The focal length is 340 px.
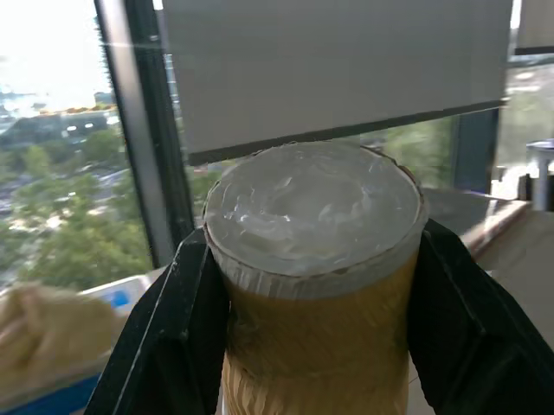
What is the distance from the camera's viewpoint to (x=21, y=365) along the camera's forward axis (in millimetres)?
263

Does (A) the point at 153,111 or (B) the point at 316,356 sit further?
(A) the point at 153,111

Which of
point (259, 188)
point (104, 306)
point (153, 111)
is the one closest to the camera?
point (259, 188)

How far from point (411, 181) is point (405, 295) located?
26 mm

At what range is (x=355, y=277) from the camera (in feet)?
0.20

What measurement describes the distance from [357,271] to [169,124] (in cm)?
71.4

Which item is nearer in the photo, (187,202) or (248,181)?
(248,181)

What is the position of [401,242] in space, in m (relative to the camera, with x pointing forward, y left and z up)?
(0.064, -0.023, -0.006)

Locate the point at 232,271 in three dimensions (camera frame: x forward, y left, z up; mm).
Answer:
(68, 9, -13)

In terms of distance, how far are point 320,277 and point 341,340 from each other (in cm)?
1.7

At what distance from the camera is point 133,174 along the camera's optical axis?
832 mm

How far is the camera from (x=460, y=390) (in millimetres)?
63

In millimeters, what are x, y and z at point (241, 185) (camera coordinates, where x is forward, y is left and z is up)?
(83, 9, 6)

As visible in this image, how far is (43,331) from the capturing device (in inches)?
10.90

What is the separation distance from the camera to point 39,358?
0.880 ft

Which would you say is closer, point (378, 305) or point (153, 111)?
point (378, 305)

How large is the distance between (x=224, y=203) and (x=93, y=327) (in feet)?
0.93

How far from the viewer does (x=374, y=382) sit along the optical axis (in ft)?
0.25

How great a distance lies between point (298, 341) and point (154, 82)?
71.7 cm

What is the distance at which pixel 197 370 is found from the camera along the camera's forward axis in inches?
2.45

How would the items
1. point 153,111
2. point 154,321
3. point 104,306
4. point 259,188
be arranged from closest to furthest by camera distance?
point 154,321 < point 259,188 < point 104,306 < point 153,111

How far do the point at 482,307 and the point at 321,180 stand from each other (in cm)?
4.2

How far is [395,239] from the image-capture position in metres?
0.06
